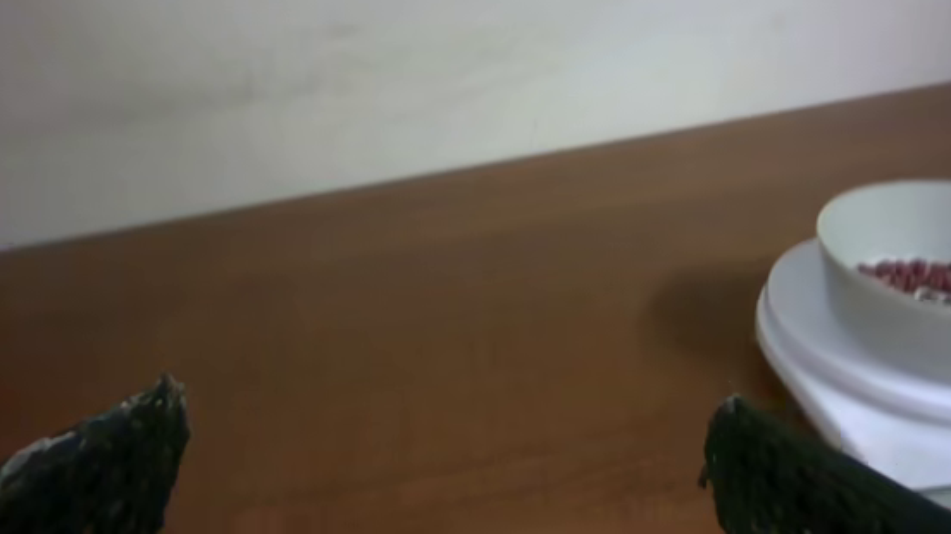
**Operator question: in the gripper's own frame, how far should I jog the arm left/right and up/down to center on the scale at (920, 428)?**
Right 207 mm, then down 117 mm

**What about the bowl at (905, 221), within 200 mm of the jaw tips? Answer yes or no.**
No

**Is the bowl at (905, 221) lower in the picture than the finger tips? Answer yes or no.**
No

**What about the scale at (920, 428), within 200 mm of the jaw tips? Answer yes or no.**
No

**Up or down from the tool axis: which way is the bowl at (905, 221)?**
Down

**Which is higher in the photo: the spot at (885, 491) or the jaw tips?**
The jaw tips

